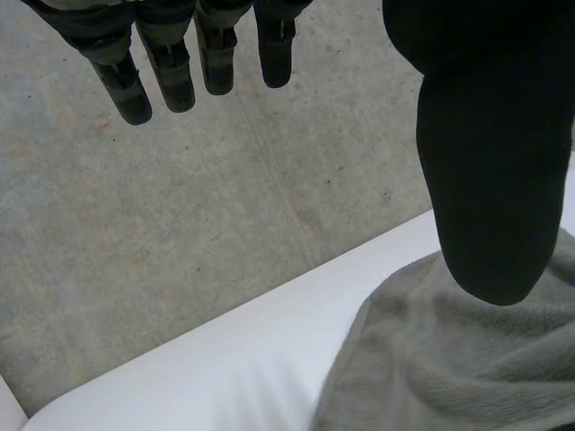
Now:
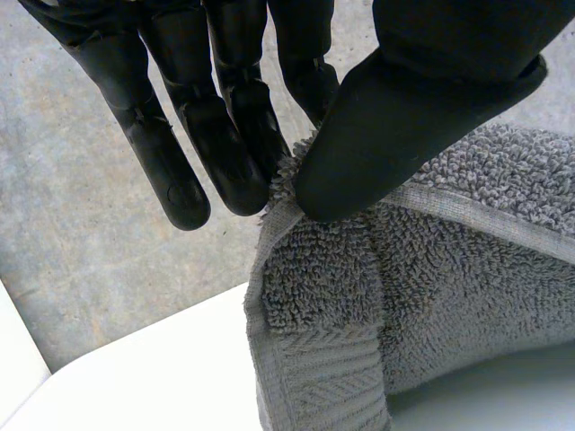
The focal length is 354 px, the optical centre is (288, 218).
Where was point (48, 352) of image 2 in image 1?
[24, 396]
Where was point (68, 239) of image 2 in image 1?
[42, 283]
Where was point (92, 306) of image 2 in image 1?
[68, 347]
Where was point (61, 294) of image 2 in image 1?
[36, 338]
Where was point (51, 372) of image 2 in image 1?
[28, 416]
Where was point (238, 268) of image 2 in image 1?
[212, 302]
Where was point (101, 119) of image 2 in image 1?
[74, 165]
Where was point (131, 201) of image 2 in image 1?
[106, 244]
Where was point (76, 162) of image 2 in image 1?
[49, 208]
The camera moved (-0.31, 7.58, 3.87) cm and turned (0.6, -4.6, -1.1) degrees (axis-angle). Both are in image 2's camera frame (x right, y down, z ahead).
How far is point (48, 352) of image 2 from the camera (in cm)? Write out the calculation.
Same point in image 1: (24, 396)
Lens distortion: small
Corrected for the turn = (24, 396) rotated by (-0.6, 4.6, 1.1) degrees = (61, 386)
Disparity in y = 386 - 352 = 34 px
Pixels from centre = 386 - 218 = 168 px
Depth = (focal length × move down - pixels from centre × move ahead) / disparity = (354 × 7.58 - 168 × 3.87) / 34 = (2683.32 - 650.16) / 34 = 2033.16 / 34 = 59.8 cm
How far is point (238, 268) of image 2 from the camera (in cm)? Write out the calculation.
Same point in image 1: (212, 302)
Lens distortion: small
Corrected for the turn = (212, 302) rotated by (-0.6, 4.6, 1.1) degrees = (240, 304)
Disparity in y = 304 - 268 = 36 px
Pixels from centre = 304 - 218 = 86 px
Depth = (focal length × move down - pixels from centre × move ahead) / disparity = (354 × 7.58 - 86 × 3.87) / 36 = (2683.32 - 332.82) / 36 = 2350.5 / 36 = 65.3 cm
